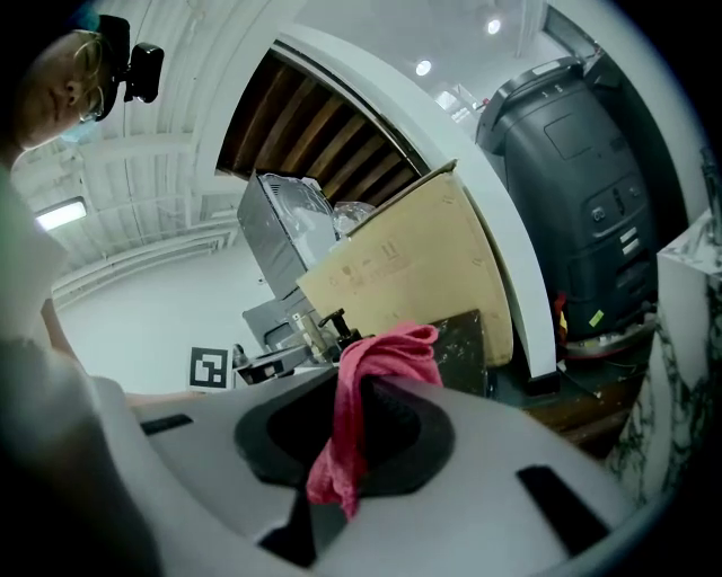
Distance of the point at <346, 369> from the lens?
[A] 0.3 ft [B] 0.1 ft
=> A
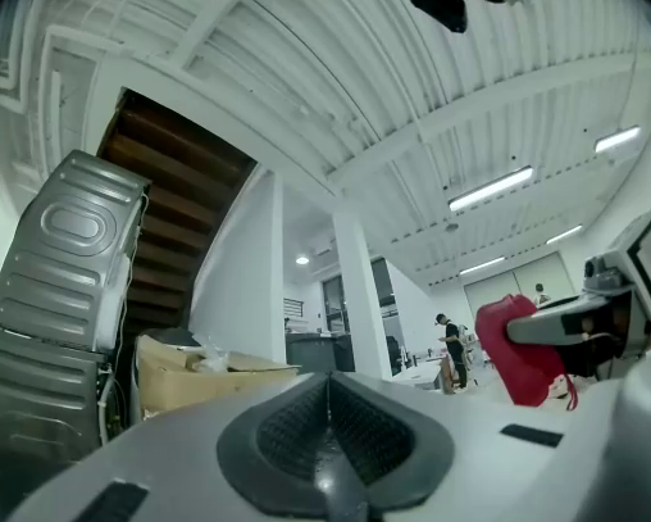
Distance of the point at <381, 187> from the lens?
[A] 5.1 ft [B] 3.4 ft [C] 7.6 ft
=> C
